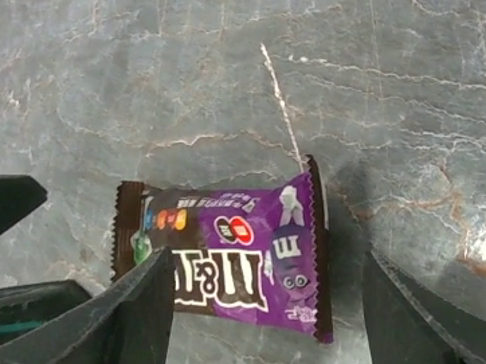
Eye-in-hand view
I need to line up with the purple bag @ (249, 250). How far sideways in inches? 0.3 inches left, roughly.
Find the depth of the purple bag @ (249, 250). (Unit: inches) Roughly 7.8 inches from the viewpoint.
